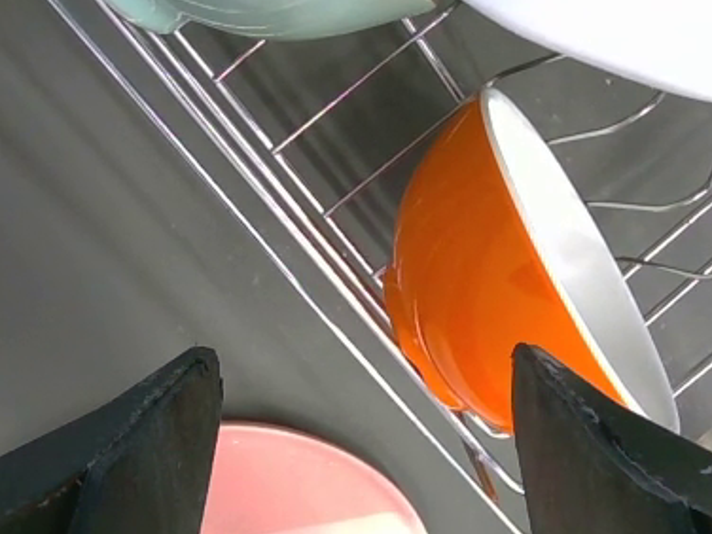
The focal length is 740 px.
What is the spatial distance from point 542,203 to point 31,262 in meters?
0.179

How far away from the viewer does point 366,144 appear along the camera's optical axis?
27.9cm

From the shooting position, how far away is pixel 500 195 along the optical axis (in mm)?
168

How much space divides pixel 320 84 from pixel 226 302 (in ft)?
0.291

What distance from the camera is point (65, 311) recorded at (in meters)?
0.268

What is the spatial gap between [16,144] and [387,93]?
0.431 feet

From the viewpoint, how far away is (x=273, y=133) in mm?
269

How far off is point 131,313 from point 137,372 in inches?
0.94

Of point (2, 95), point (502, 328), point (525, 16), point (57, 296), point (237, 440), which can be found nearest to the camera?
point (525, 16)

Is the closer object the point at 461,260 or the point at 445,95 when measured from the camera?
the point at 461,260

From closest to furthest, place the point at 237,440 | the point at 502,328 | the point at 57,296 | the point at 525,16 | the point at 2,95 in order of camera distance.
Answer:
1. the point at 525,16
2. the point at 502,328
3. the point at 2,95
4. the point at 57,296
5. the point at 237,440

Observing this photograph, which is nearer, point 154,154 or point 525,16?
point 525,16

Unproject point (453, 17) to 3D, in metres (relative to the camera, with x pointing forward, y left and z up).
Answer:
(0.274, -0.036, 0.092)

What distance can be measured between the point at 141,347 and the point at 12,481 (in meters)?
0.202

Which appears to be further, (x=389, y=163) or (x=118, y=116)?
(x=389, y=163)

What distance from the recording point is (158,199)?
26.5 cm

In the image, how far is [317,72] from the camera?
267mm

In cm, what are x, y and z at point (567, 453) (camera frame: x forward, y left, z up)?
(10.5, -3.0, -2.7)

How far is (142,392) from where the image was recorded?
4.56 inches

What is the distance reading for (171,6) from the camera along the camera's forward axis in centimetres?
16.0

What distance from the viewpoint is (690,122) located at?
0.312 meters

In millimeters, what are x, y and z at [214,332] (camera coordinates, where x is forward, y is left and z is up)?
(284, 54, -25)

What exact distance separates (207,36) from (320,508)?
7.60 inches
